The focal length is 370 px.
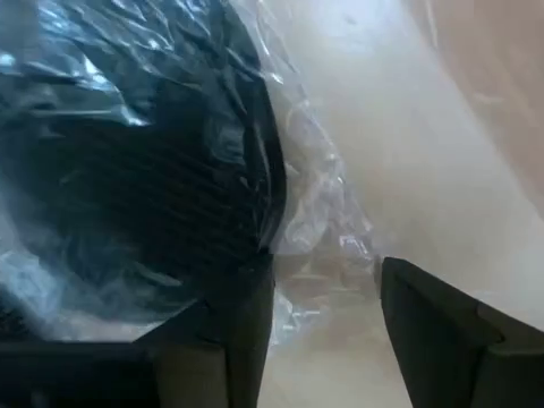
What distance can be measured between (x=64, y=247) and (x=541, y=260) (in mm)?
140

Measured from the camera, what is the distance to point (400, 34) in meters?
0.095

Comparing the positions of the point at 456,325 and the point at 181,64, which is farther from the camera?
the point at 181,64

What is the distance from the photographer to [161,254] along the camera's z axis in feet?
0.362

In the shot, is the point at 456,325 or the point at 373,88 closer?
the point at 456,325

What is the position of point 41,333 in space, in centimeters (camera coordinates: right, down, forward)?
(-7.1, 4.0, 11.7)

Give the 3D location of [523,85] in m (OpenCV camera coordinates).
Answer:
(0.067, -0.032, 0.094)

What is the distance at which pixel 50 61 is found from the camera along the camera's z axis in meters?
0.104

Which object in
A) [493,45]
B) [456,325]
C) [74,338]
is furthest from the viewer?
[74,338]

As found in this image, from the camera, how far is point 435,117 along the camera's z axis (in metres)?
0.098

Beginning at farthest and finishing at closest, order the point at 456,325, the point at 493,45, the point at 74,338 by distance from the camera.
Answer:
1. the point at 74,338
2. the point at 493,45
3. the point at 456,325

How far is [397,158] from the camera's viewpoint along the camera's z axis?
101 mm

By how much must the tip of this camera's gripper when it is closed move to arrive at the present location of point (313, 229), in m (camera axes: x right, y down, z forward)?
(-0.005, -0.012, -0.001)

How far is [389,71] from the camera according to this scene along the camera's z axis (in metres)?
0.097

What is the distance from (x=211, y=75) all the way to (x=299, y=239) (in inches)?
2.04

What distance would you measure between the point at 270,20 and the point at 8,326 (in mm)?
119

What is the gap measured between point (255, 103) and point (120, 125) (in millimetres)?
38

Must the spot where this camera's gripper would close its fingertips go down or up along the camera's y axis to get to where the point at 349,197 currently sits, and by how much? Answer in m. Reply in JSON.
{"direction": "up", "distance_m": 0.021}

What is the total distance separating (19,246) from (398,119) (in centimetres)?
11.6

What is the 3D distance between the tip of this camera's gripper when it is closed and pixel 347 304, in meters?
0.013

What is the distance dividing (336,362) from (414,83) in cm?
8.6

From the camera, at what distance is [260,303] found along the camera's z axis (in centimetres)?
8.3

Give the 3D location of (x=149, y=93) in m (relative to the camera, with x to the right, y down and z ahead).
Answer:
(-0.034, -0.030, 0.103)

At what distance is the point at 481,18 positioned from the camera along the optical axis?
0.304ft

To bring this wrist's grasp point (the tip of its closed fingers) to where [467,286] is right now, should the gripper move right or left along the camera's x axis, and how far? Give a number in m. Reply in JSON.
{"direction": "right", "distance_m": 0.041}

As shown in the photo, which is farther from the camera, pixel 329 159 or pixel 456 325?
pixel 329 159

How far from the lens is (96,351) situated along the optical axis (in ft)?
0.120
